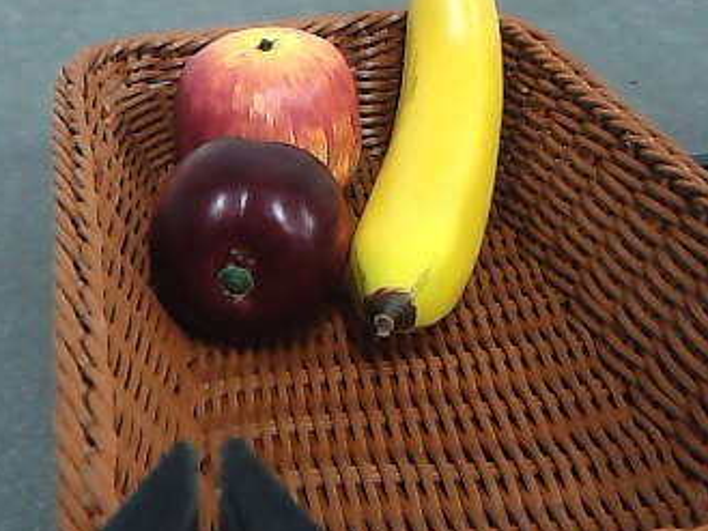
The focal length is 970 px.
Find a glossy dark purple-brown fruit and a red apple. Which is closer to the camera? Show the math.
Glossy dark purple-brown fruit: at (252, 218), depth ≈ 28.8 cm
Red apple: at (267, 82), depth ≈ 34.1 cm
Depths: 28.8 < 34.1
Closer to the camera: glossy dark purple-brown fruit
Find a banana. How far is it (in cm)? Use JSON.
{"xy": [416, 244], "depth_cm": 29.2}
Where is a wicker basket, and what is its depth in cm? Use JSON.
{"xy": [627, 450], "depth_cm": 27.1}
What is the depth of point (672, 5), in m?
0.58
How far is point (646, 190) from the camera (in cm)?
30.3
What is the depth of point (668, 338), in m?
0.28
